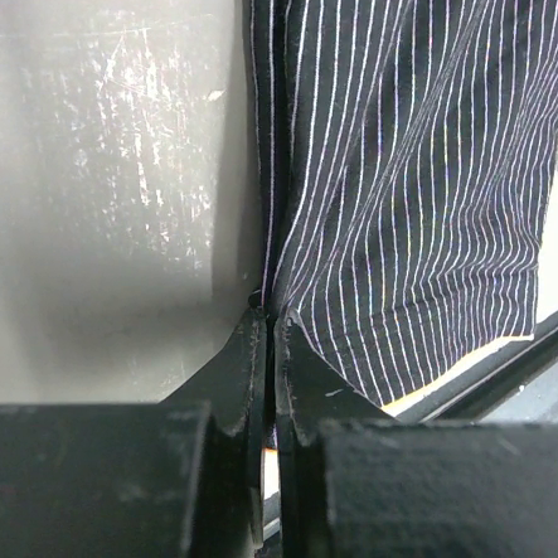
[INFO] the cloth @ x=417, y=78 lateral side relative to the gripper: Right
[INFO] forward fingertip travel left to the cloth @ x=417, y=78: 6.2 cm
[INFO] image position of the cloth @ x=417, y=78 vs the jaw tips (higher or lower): Higher
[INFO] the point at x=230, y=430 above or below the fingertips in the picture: Below
